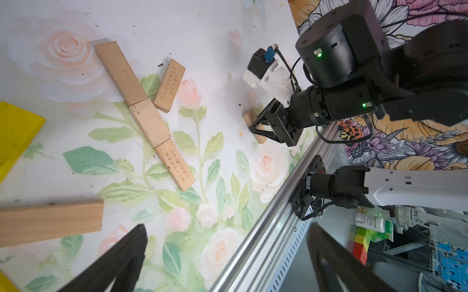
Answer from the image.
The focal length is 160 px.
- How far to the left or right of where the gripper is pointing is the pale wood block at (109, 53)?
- Left by 14.8 cm
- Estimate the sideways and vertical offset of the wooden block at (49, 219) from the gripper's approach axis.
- Left by 17.8 cm, down by 5.1 cm
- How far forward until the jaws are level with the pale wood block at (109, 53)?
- 16.7 cm
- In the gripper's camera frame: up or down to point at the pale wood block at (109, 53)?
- Up
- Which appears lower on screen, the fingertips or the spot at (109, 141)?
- The fingertips
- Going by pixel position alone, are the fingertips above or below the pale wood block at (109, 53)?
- Below
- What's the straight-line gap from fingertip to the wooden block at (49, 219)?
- 19.2 cm
